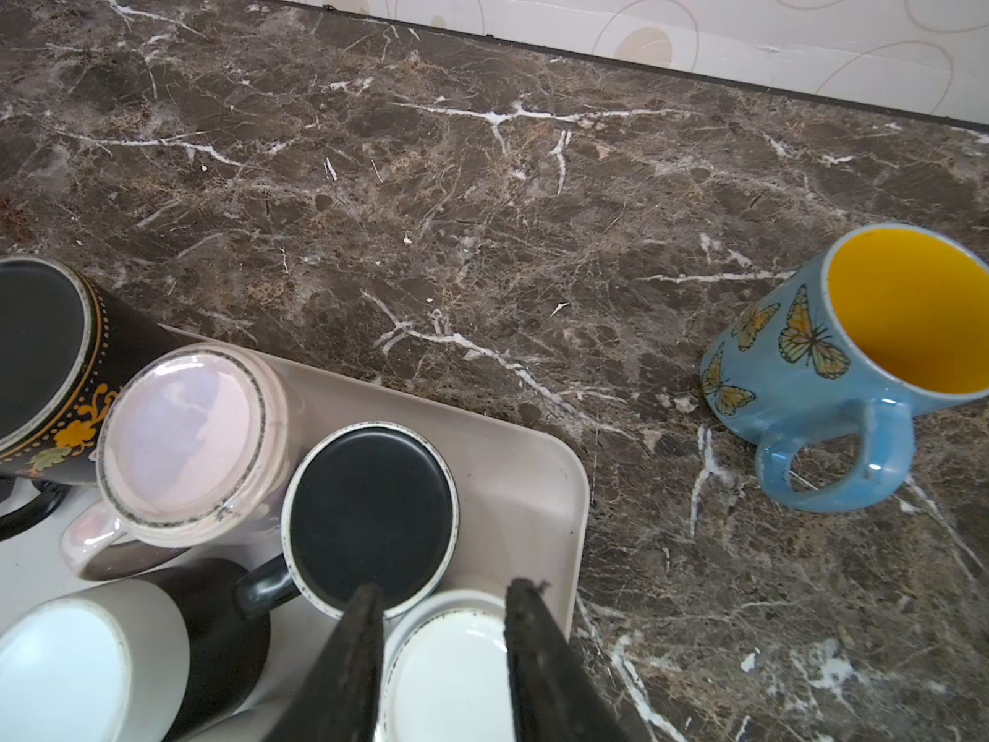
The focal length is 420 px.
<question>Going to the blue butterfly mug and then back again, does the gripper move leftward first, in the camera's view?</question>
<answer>No.</answer>
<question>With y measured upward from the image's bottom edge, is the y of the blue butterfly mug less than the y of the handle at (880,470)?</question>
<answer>No.</answer>
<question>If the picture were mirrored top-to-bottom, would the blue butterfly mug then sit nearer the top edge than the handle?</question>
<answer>No.</answer>
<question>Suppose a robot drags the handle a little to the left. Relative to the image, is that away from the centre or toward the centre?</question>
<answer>Toward the centre.</answer>
